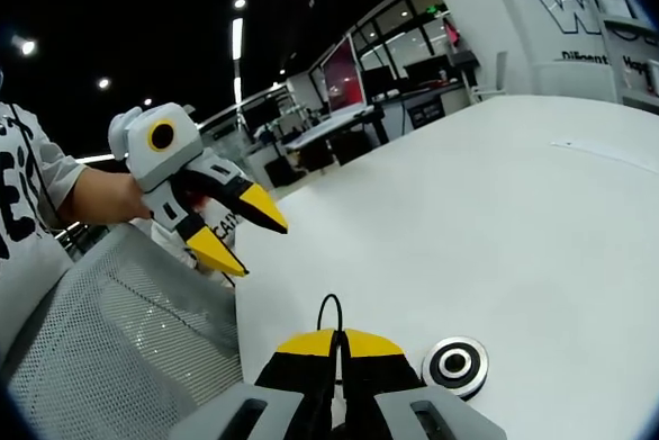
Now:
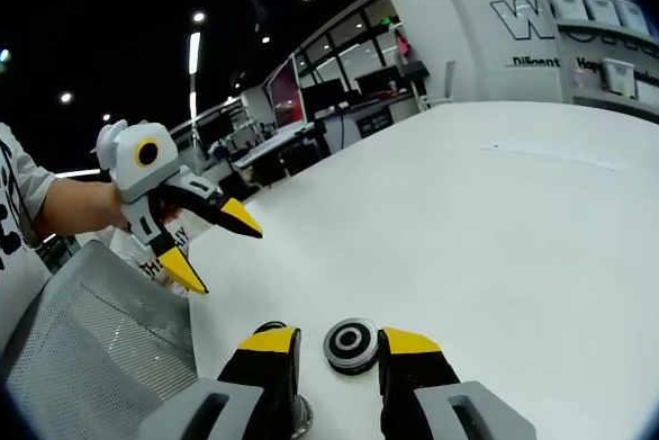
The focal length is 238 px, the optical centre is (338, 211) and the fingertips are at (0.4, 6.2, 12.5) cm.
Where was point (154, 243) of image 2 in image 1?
[180, 227]
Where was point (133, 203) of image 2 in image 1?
[153, 190]
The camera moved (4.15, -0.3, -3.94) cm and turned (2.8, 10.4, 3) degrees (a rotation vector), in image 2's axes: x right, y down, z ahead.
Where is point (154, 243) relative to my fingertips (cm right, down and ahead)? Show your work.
Same point in image 1: (180, 227)
Lens distortion: too large to triangulate
Estimated depth ≈ 16.3 cm
Right of the camera ≈ -16.2 cm
Down from the camera ≈ 2.9 cm
From the fingertips = (right, down, depth) − fingertips = (-16.2, 2.9, 16.3) − (0.4, 6.2, 12.5) = (-16.6, -3.3, 3.8) cm
Between the fingers? no
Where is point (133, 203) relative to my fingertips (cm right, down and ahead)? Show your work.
Same point in image 1: (153, 190)
Lens distortion: too large to triangulate
Estimated depth ≈ 17.3 cm
Right of the camera ≈ -20.6 cm
Down from the camera ≈ -0.8 cm
From the fingertips = (right, down, depth) − fingertips = (-20.6, -0.8, 17.3) − (0.4, 6.2, 12.5) = (-21.0, -7.0, 4.8) cm
Between the fingers? no
